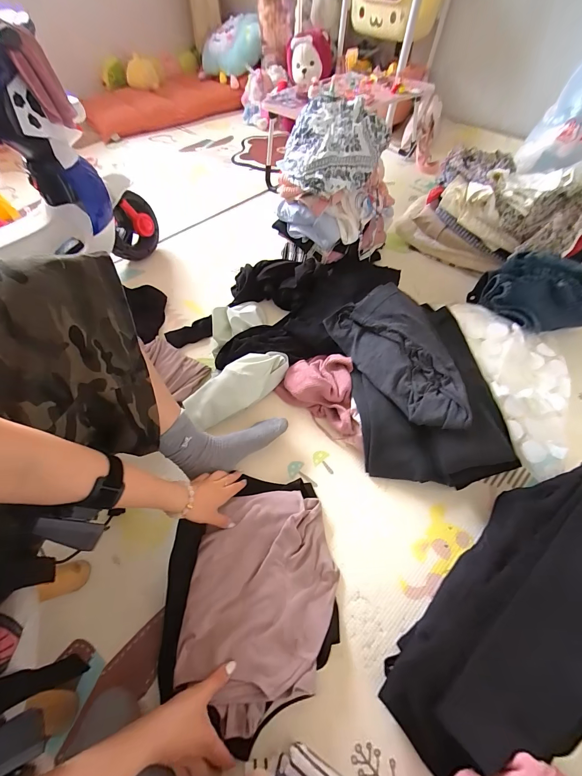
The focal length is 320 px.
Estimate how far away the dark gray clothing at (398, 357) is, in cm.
66.6
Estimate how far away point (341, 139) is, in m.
0.67
